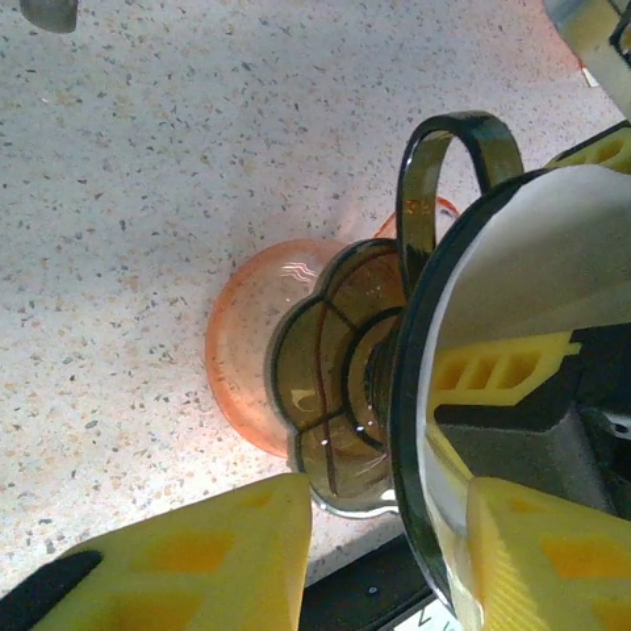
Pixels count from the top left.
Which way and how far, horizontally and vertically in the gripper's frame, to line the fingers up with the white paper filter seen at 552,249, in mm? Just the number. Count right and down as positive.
[38, -32]
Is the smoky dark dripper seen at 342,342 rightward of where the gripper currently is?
no
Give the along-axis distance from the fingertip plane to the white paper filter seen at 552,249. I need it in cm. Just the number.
4.7
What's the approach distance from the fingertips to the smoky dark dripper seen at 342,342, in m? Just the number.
0.074
